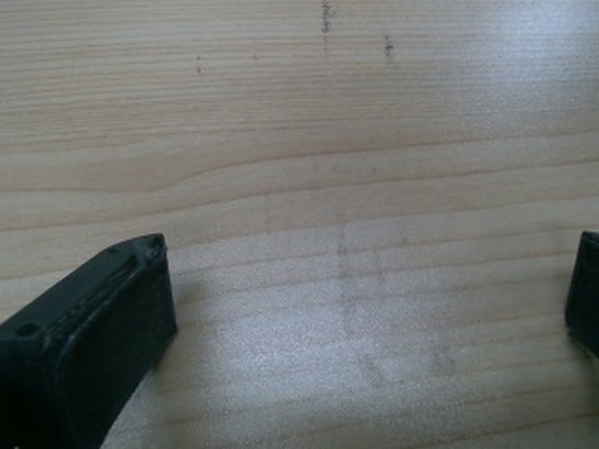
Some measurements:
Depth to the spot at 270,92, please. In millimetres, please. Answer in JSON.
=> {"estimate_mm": 133}
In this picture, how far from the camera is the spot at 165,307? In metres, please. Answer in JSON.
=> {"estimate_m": 0.09}
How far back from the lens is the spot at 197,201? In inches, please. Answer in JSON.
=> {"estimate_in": 5}
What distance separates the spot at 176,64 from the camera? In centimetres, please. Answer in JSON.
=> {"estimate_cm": 14}
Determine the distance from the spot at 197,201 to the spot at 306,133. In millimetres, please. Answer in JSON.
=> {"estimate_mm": 39}
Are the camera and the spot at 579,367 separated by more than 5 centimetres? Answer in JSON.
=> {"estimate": true}
